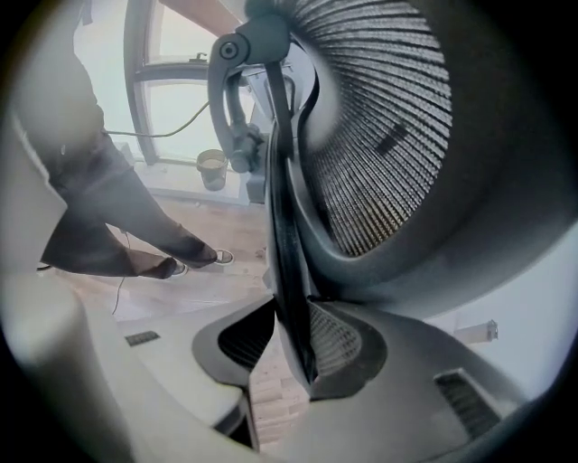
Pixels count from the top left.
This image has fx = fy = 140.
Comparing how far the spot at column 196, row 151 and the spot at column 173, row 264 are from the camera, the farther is the spot at column 196, row 151.
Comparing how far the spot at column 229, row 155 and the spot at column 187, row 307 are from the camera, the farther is the spot at column 187, row 307.
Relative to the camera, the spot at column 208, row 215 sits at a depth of 1072mm.
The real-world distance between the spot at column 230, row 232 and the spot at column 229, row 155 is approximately 963mm.
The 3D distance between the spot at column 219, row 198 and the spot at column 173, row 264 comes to 690mm.
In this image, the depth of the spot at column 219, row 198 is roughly 1176mm.
